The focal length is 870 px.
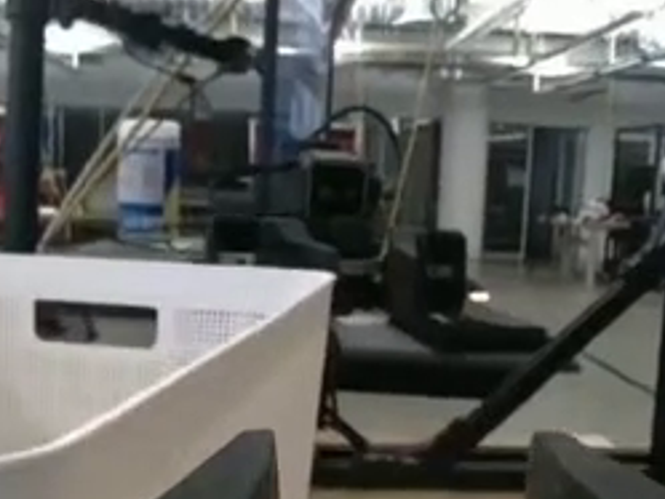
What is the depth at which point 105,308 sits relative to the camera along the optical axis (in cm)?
52.9

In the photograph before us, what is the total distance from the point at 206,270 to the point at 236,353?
234 millimetres

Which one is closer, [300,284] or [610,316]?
[300,284]

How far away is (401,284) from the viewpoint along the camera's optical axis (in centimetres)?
63.2

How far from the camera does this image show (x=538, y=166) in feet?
16.84

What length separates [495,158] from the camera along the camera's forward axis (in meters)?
5.19

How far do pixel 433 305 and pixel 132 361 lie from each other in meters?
0.23

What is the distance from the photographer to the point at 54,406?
0.53 m

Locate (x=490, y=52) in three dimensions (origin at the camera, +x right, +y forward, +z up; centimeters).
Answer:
(96.9, 544.2, 120.9)

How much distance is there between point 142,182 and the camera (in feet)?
4.95

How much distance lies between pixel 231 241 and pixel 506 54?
510.5 cm

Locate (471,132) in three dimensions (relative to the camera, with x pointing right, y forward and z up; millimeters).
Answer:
(826, 5237, 693)

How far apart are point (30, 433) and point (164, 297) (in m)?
0.13

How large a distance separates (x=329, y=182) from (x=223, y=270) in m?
0.16

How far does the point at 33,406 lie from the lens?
1.759 feet

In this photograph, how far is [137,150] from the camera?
4.891ft

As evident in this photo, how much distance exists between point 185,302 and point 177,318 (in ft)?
0.04

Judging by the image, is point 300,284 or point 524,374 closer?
point 300,284

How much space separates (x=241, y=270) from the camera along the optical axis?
49.8 cm

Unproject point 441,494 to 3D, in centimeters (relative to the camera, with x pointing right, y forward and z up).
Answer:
(9.1, 70.6, -20.4)
